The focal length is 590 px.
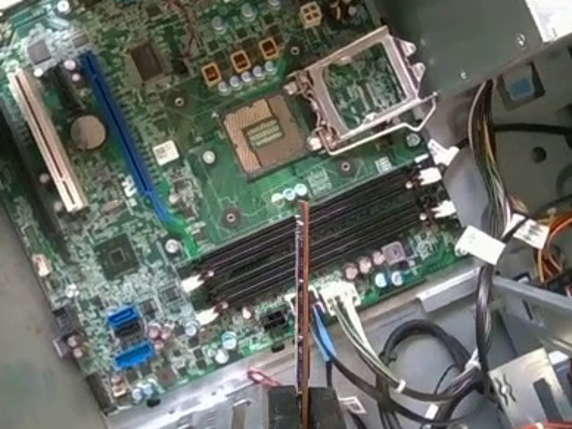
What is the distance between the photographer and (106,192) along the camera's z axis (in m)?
0.344

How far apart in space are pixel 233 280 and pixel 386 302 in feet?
0.321

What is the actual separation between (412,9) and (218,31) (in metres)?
0.111

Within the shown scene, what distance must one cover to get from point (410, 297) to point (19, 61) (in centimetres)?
27.7

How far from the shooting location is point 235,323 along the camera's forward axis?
0.349 metres

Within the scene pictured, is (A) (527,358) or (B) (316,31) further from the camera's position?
(B) (316,31)

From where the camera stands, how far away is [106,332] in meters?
0.345

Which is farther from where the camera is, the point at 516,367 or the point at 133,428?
the point at 133,428

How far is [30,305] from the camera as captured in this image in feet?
1.059

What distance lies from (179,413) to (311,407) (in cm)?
23.1

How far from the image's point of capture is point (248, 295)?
0.345 m

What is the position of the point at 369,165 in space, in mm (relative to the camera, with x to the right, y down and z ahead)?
(50, -29, 352)

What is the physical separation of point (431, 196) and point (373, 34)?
9.7cm

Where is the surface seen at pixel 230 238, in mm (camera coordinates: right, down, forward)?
(-33, 14, 348)

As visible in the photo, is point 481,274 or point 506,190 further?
point 506,190

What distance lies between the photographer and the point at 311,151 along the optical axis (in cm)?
34.9

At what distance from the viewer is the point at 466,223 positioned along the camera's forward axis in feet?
1.203

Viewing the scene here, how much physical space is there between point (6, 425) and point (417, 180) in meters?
0.247

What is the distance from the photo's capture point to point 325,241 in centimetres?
34.6

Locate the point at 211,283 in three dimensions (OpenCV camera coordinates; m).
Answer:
(-0.044, 0.041, 0.342)

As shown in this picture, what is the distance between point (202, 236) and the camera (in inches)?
13.65
